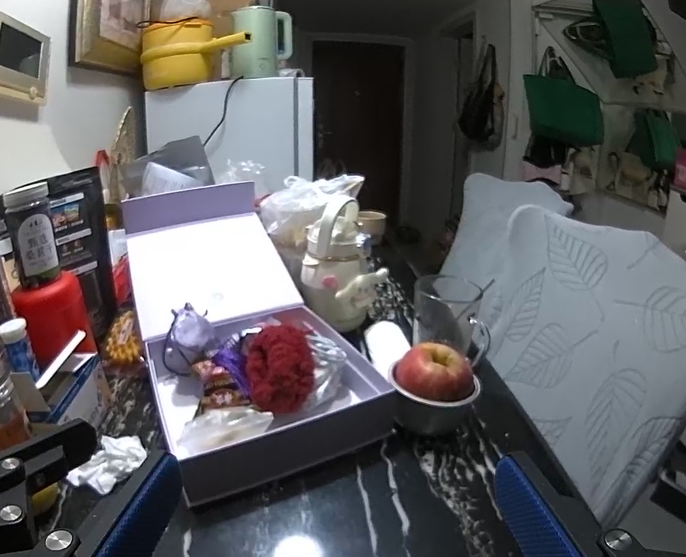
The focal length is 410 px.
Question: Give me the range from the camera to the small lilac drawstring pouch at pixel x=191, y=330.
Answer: 0.437 m

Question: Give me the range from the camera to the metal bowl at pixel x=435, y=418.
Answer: 0.366 m

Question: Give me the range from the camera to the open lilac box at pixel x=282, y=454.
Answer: 0.329 m

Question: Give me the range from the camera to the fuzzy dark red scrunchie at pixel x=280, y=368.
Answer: 0.373 m

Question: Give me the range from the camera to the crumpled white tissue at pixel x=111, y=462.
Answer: 0.311 m

